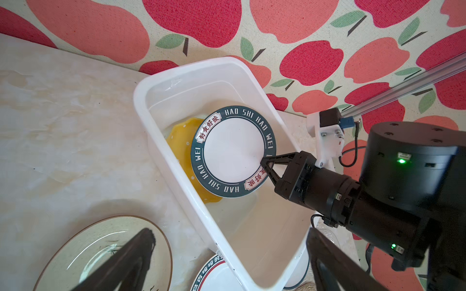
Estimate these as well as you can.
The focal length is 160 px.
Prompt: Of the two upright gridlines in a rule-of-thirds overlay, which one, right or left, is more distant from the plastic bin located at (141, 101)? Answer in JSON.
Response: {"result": "right"}

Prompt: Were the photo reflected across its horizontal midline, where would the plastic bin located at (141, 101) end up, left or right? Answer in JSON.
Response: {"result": "left"}

